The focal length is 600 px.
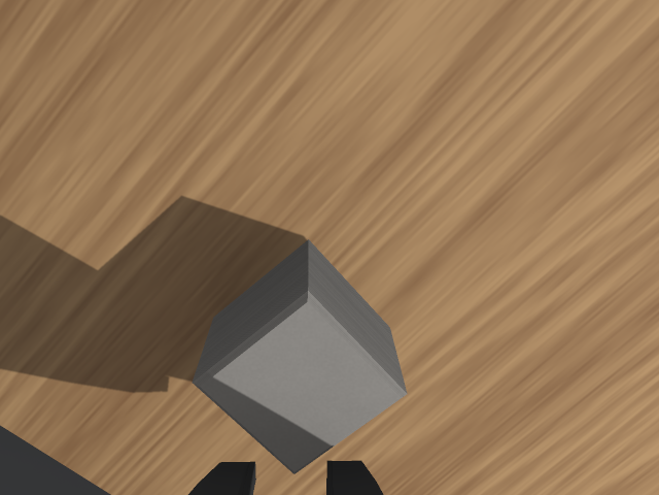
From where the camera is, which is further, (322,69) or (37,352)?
(37,352)

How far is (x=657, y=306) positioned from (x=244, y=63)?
0.132 meters

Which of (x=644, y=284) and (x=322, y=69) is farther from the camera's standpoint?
(x=644, y=284)

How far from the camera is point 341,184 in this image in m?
0.155

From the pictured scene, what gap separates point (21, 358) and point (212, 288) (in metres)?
0.060

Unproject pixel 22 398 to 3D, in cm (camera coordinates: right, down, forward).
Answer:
(-9.0, 4.4, 17.5)

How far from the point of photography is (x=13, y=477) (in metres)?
0.356

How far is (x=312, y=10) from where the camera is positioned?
0.458 ft

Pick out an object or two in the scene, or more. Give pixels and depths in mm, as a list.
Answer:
- cube [300, 360]: 133 mm

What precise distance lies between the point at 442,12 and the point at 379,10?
0.049ft

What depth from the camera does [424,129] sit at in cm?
15.0

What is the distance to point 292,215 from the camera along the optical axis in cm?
15.7

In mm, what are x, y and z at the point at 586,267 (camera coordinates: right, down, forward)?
(71, 6, 165)

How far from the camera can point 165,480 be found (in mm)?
187

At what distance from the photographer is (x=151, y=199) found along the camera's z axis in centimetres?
15.5

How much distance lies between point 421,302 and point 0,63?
122 mm

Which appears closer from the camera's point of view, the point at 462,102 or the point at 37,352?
the point at 462,102

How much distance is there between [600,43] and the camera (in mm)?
144
